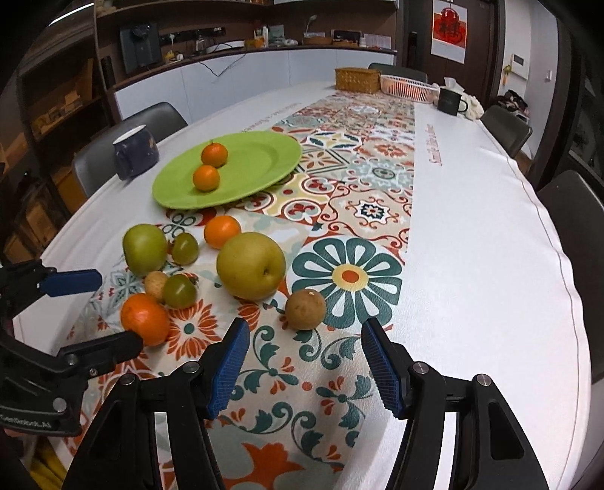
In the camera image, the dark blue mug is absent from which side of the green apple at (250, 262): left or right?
right
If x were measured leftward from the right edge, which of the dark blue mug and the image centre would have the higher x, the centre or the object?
the object
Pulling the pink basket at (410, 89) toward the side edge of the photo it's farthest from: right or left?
left
